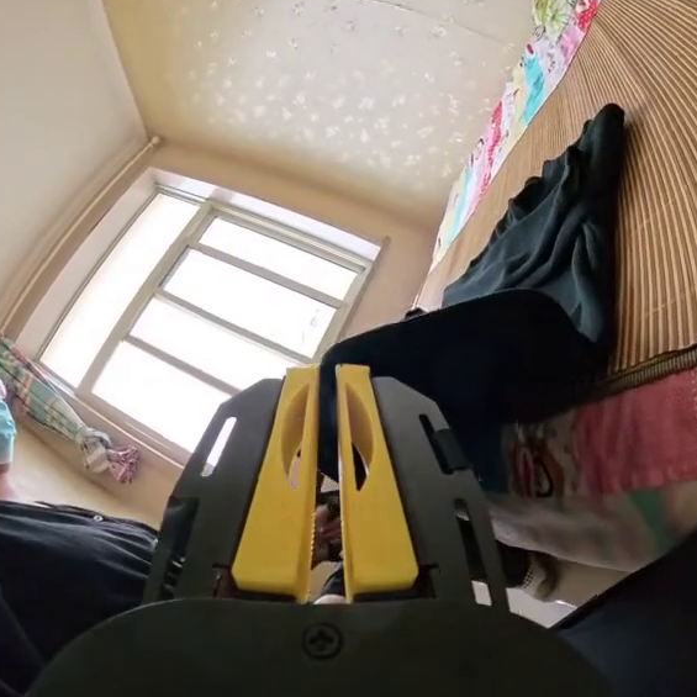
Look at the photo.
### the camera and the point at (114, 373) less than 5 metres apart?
yes

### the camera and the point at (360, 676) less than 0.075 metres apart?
yes

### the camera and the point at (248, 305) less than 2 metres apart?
no

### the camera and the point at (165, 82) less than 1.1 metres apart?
no

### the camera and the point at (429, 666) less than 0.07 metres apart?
yes

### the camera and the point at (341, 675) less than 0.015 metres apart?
no

